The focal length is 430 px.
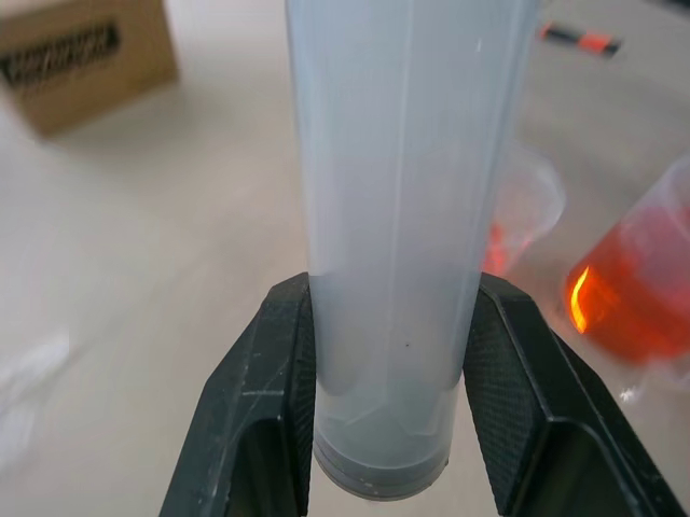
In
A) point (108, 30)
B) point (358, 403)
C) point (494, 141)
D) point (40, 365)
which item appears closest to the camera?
point (494, 141)

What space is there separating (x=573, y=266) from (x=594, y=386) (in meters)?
0.233

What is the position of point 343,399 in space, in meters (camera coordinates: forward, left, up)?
(0.086, 0.001, -0.028)

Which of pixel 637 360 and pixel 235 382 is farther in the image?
pixel 637 360

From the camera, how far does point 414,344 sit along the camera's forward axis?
0.076 meters

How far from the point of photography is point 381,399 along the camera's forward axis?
8.3cm

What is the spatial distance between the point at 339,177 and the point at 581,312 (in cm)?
23.8

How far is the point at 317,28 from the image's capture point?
60 mm

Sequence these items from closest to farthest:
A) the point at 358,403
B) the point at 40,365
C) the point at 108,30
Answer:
the point at 358,403 < the point at 40,365 < the point at 108,30

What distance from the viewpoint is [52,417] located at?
7.66 inches

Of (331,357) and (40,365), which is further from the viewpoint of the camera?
(40,365)

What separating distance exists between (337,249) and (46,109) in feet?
1.032

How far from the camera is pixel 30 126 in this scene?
286mm

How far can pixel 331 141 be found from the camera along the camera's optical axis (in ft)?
0.213

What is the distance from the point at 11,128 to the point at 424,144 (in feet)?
1.109

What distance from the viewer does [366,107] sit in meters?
0.061

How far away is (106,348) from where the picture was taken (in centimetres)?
21.5

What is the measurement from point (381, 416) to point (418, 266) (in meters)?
0.034

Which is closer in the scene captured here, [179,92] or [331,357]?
[331,357]

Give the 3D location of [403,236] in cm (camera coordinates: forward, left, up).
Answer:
(6.7, -0.9, 0.4)

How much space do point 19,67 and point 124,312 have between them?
17.7 cm

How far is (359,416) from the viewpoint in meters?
0.086

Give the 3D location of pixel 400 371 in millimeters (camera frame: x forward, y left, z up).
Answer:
(79, -10, -21)
